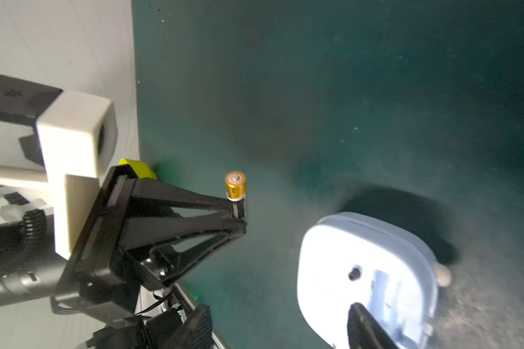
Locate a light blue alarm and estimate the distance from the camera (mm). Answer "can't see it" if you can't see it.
(363, 271), 153 mm
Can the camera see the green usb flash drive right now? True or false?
false
